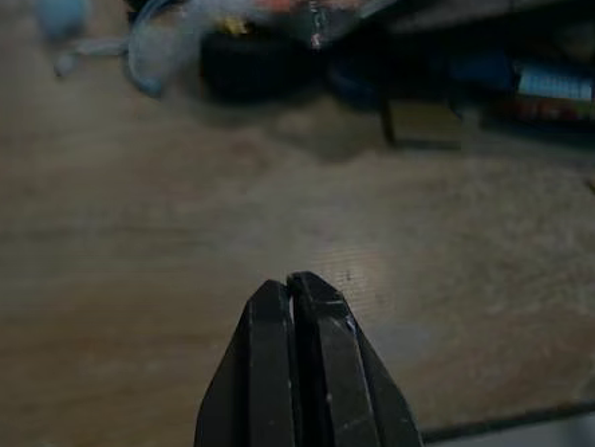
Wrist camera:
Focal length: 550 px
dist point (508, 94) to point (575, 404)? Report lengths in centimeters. Around 20.9 cm, point to point.
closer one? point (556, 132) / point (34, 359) I'd say point (34, 359).
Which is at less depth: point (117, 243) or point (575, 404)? Closer: point (575, 404)
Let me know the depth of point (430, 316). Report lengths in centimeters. Point (430, 316) sits about 21.7 cm away.
